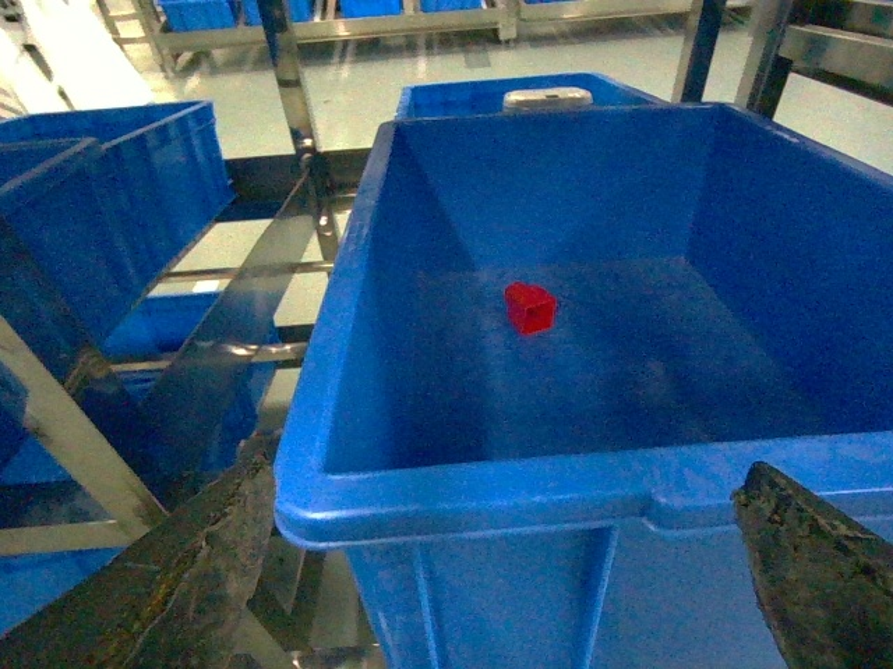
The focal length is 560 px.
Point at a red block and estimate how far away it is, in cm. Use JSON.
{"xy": [532, 305], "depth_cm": 52.0}
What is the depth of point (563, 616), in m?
0.213
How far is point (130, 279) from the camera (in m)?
0.621
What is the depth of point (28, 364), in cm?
27.7
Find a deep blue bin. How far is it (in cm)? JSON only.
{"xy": [522, 494], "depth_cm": 15.6}
